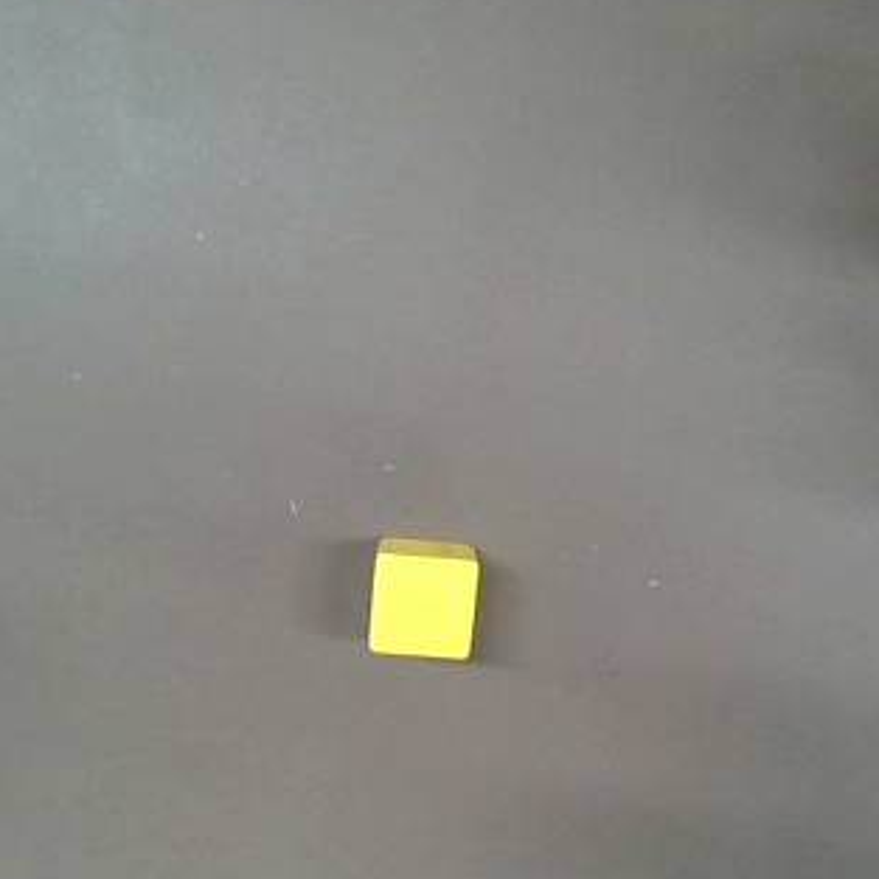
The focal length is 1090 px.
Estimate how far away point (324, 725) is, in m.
0.588
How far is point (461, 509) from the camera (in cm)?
56.6
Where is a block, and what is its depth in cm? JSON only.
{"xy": [425, 579], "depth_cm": 52.3}
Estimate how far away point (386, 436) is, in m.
0.559
